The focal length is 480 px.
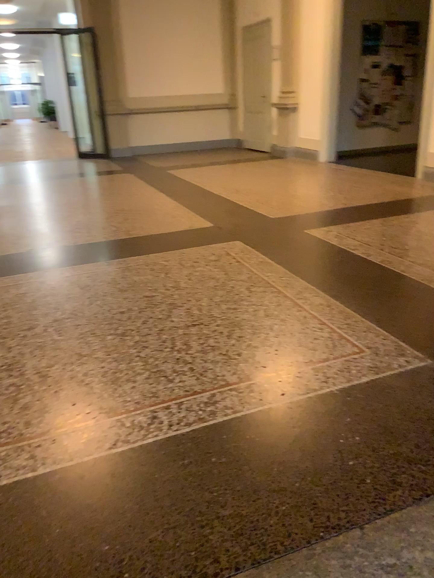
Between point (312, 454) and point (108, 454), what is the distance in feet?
2.09

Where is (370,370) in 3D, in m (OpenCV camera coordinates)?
(0.61, 0.35, 1.89)

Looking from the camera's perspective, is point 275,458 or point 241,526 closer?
point 241,526

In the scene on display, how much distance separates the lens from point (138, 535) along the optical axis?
1230 millimetres

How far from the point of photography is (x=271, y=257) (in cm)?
322

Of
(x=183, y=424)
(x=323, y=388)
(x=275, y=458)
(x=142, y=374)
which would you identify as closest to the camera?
(x=275, y=458)

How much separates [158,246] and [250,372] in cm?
187

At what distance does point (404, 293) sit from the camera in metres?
2.55

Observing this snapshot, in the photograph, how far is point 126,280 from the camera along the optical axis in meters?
2.95

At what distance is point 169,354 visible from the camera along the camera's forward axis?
2084mm

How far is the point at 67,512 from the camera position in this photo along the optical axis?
4.28 feet

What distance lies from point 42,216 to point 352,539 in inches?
164

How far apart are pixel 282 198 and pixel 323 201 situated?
0.41m

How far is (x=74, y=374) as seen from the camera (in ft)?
6.43

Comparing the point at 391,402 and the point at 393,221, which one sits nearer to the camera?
the point at 391,402

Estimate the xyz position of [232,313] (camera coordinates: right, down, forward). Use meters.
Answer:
(0.09, 0.16, 2.44)

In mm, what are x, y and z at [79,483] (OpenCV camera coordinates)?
(-401, 588, 1403)

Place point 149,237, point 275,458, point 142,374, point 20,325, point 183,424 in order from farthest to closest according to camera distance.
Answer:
point 149,237
point 20,325
point 142,374
point 183,424
point 275,458

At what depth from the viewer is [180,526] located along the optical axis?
4.10 feet

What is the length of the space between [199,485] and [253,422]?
0.33m

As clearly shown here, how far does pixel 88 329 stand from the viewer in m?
2.34

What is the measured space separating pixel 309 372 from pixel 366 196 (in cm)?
333

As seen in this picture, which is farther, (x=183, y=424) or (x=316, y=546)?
(x=183, y=424)
